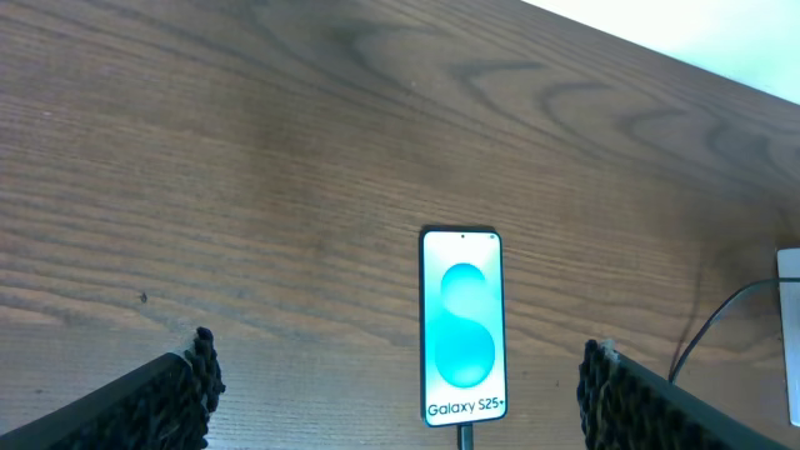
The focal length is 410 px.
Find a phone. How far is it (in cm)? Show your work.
Position in the image: (463, 320)
Edge pixels: (459, 227), (464, 422)
Size in pixels = sqrt((464 - 459)^2 + (422 - 227)^2) = 195 px
Real size ≈ 15.8 cm
Depth = focal length * real size / size in pixels = 410 * 15.8 / 195 = 33.2 cm
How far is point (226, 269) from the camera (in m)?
0.290
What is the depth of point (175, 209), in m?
0.285
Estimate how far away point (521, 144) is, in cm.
39.0
